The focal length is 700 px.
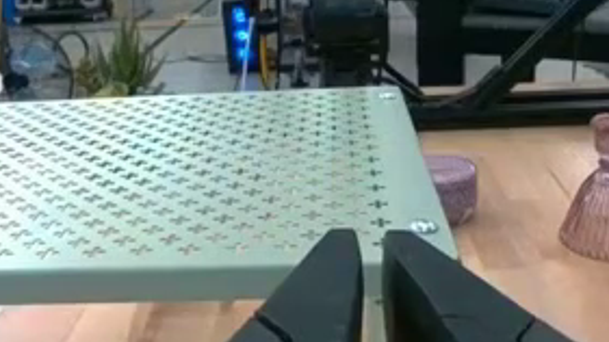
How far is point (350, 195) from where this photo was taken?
263 mm

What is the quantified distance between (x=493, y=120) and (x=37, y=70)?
300.5 cm

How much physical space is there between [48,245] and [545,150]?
55.0 cm

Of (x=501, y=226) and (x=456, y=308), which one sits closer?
(x=456, y=308)

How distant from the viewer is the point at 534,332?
0.07 meters

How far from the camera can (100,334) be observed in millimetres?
463

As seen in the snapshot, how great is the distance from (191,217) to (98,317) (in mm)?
259

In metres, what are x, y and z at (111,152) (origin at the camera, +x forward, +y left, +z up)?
(0.324, 0.089, 0.009)

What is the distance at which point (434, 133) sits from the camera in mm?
753

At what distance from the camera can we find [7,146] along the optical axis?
0.34 metres

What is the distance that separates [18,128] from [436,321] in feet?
1.09

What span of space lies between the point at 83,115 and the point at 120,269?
0.579 ft

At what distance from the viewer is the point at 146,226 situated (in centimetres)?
25.2

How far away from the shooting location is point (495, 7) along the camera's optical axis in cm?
103.7

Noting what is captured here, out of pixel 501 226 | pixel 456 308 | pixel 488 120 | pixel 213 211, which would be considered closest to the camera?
pixel 456 308

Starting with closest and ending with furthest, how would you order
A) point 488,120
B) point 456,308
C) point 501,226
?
point 456,308
point 501,226
point 488,120

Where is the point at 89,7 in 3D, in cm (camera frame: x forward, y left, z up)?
(402.4, 124.3, 95.1)

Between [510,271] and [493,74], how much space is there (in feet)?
1.08

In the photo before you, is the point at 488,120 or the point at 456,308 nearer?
the point at 456,308

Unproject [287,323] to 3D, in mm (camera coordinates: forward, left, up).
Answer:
(75, 2, -16)

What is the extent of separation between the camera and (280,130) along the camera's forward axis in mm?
333

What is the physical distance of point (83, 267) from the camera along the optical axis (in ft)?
0.74

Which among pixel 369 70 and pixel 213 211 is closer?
pixel 213 211
